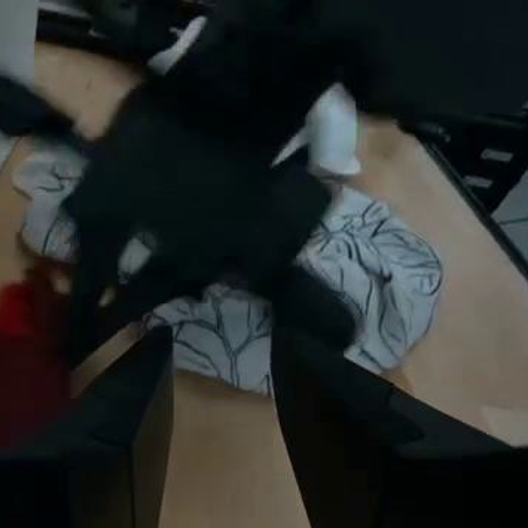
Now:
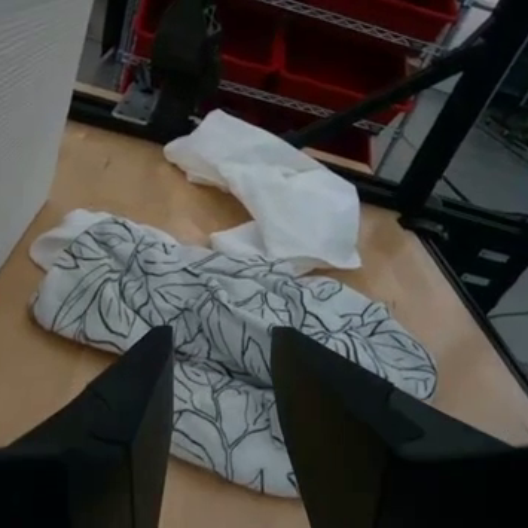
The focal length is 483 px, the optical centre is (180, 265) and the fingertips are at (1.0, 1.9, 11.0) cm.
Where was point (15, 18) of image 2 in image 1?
out of view
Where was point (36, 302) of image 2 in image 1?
[24, 229]
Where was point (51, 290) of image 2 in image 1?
[38, 215]
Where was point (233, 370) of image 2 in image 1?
[233, 281]
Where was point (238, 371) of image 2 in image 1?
[238, 281]
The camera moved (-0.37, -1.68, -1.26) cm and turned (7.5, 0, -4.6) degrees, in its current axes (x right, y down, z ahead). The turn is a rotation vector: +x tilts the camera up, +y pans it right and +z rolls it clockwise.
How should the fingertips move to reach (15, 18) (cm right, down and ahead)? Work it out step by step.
Same point in image 1: out of view, so can't triangulate
Estimated depth ≈ 22.5 cm
Right of the camera = (x - centre x) × depth / focal length = (15 - 180) × 22.5 / 483 = -7.7 cm
Down from the camera = (y - centre y) × depth / focal length = (18 - 265) × 22.5 / 483 = -11.5 cm
From the fingertips = (right, down, depth) - fingertips = (-7.7, -11.5, 22.5) - (1.0, 1.9, 11.0) = (-8.7, -13.4, 11.5) cm
If I closed now, would that point be between the fingertips? no
